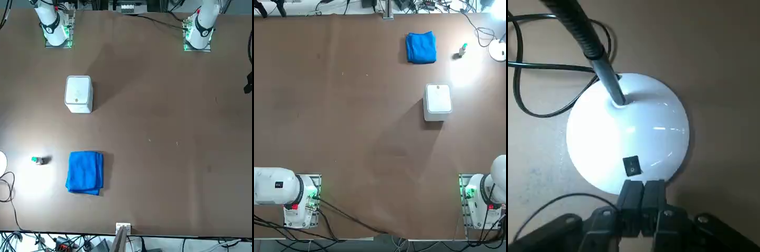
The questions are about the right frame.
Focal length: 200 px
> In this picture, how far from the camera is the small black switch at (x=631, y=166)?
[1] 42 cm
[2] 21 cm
2
